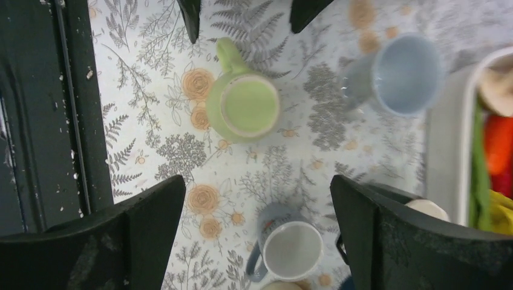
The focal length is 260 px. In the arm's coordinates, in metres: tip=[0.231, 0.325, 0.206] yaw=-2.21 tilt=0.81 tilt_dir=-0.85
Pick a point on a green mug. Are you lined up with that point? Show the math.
Green mug: at (242, 99)
Where the gripper would land if it went straight down: (226, 148)
Offset right in the picture ≈ 0.006 m
Offset up in the picture ≈ 0.053 m
Picture right, in the arm's axes = (cos(yaw), sin(yaw)) = (cos(-2.21), sin(-2.21)) = (-0.597, -0.803)
Picture up, in the arm's axes = (-sin(yaw), cos(yaw)) = (0.803, -0.597)
Move = offset right × picture right + offset up × picture up = 0.006 × (-0.597, -0.803) + 0.053 × (0.803, -0.597) = (0.039, -0.036) m
New position = tip + move = (0.231, 0.325) + (0.039, -0.036) = (0.270, 0.289) m
Length of the move = √(0.039² + (-0.036)²) = 0.053 m
Lined up (within 0.02 m)? 0.053 ≥ 0.02, so no
